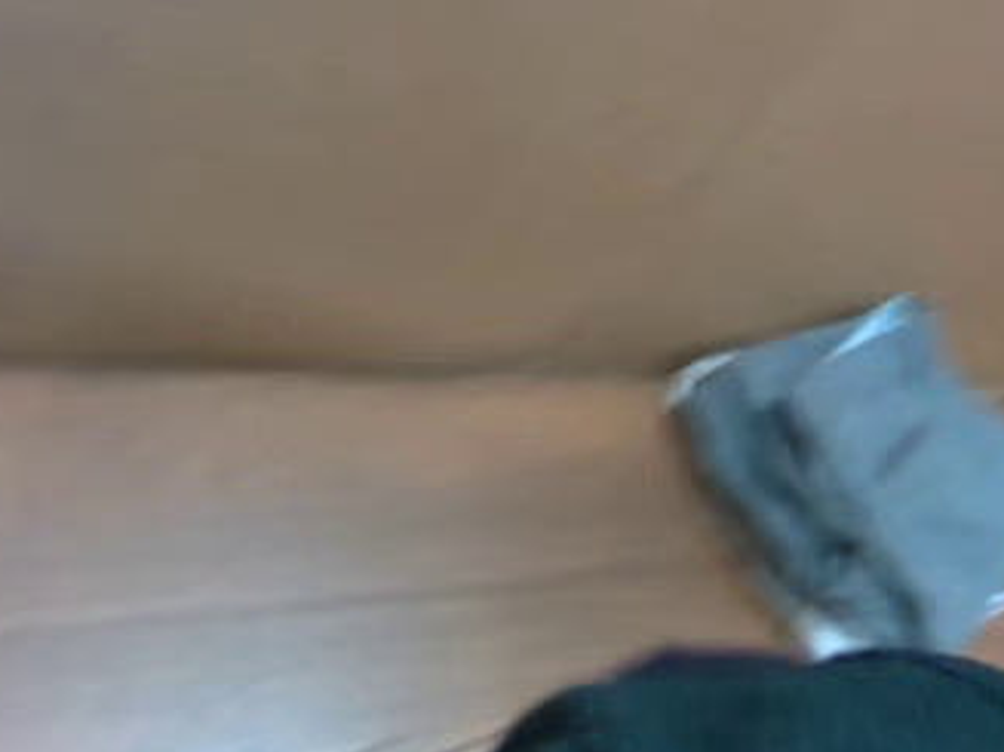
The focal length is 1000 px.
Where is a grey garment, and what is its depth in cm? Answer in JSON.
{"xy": [888, 495], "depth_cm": 78.9}
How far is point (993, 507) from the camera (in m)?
0.839
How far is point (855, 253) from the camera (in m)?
0.796
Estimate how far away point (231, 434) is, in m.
0.633
